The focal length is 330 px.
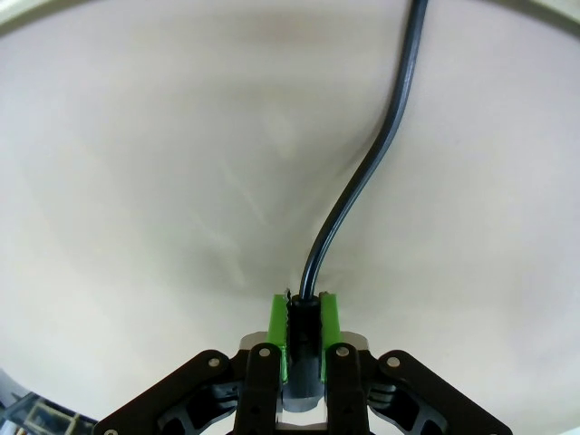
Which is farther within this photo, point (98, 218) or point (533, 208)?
point (98, 218)

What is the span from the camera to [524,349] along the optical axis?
186 millimetres

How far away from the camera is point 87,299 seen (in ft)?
0.649

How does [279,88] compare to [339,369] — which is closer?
[339,369]

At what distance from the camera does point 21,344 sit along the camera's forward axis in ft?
0.825

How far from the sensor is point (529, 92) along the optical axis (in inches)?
4.49

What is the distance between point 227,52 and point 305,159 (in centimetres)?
5.8

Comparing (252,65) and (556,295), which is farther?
(556,295)

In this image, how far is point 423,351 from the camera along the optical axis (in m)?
0.189

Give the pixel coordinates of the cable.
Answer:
[362, 173]

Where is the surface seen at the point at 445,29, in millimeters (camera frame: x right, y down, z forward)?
(64, -81, 108)

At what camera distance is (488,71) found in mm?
113

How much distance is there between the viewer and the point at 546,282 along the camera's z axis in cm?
15.9

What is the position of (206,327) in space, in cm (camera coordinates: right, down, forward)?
(-5.3, 6.5, 19.5)

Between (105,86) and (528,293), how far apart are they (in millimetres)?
264

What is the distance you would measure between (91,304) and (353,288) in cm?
17.9

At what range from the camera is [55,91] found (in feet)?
0.434

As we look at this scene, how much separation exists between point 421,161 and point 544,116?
0.231ft
